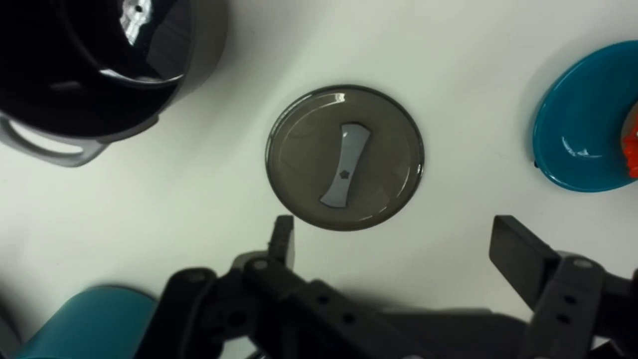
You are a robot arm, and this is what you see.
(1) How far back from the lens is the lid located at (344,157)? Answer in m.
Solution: 0.258
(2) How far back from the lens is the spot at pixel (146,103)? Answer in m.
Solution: 0.218
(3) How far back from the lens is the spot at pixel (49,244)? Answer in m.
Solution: 0.306
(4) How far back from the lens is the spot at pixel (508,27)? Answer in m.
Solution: 0.219
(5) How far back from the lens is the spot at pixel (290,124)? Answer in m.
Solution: 0.249
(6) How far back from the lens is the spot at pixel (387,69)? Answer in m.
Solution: 0.233
